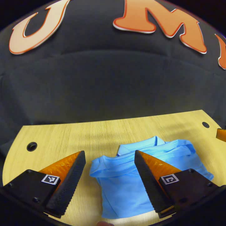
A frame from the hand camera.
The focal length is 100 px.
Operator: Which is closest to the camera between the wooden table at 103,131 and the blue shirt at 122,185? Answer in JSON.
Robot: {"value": "blue shirt"}
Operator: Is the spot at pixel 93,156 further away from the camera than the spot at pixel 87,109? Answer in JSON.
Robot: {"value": false}
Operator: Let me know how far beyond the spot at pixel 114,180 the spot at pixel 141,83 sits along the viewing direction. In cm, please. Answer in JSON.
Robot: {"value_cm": 10.8}
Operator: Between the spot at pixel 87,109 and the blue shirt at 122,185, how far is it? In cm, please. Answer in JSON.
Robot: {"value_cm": 31.6}
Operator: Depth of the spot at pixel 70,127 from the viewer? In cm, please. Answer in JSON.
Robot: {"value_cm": 40.0}
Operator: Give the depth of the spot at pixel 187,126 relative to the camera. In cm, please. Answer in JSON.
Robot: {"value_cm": 39.8}
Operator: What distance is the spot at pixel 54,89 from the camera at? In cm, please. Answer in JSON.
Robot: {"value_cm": 28.3}
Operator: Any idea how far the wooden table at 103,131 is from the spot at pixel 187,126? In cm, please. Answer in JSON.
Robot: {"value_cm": 40.8}
